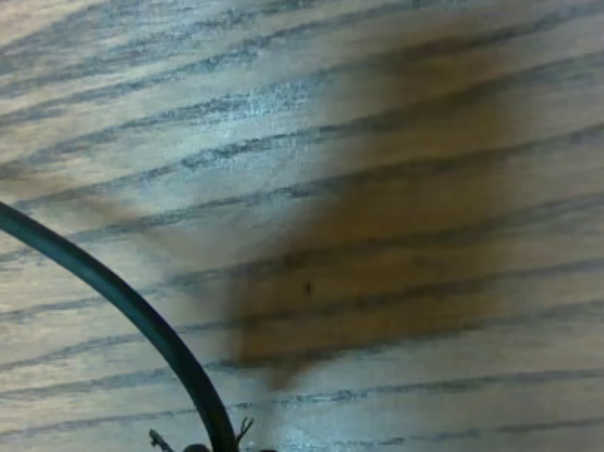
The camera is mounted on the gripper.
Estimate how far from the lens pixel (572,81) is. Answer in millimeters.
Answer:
94 mm.
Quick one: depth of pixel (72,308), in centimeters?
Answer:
11.0 cm.
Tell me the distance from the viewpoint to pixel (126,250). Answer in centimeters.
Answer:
10.6 cm.
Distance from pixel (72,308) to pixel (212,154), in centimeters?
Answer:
4.2 cm.
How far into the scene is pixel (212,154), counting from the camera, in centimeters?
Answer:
10.1 cm.
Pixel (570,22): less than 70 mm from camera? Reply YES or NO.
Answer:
NO.
